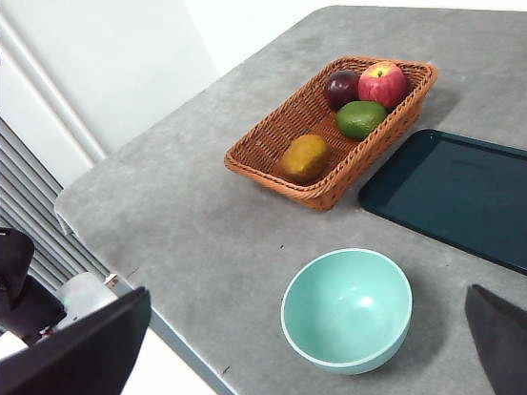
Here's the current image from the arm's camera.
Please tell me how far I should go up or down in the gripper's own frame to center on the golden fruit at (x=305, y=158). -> 8.5 cm down
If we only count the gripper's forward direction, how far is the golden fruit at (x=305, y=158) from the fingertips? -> 43.6 cm
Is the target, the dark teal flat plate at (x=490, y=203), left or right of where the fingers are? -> right
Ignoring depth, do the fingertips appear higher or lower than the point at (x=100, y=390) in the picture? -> higher
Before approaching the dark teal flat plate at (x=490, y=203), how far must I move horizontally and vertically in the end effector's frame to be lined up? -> 20.4 cm to the right / 11.1 cm down
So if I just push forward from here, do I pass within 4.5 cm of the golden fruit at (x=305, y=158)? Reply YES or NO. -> NO
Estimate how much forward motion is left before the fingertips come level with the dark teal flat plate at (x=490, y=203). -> 34.3 cm
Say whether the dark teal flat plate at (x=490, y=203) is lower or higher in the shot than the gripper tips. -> higher
